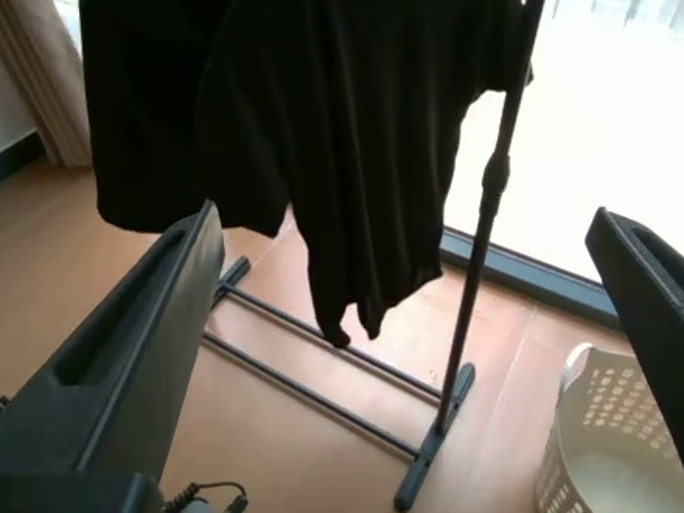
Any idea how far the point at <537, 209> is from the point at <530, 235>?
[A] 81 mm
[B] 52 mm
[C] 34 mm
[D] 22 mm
A
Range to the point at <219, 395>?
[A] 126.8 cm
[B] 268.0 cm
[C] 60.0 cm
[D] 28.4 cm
A
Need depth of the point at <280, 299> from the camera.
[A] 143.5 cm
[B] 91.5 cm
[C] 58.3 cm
A
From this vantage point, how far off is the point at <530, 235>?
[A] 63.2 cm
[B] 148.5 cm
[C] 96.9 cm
B
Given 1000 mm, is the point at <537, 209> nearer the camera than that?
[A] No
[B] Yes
A
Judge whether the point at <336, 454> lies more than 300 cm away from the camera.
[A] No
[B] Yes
A
